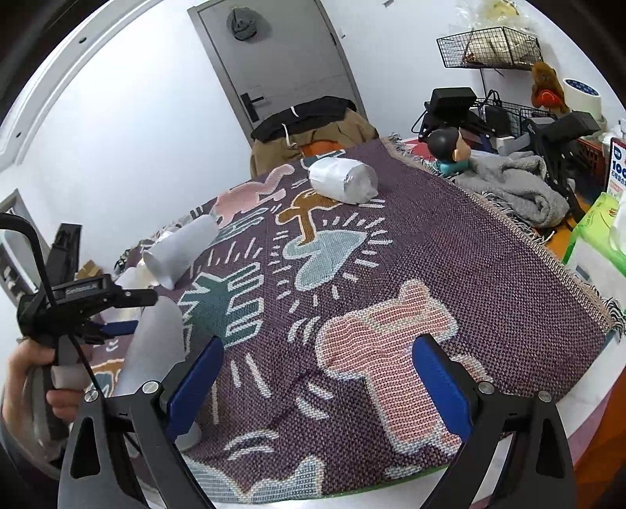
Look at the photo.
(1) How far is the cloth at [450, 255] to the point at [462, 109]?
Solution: 377mm
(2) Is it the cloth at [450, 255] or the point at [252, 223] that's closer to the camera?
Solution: The cloth at [450, 255]
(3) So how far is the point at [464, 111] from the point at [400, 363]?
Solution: 505mm
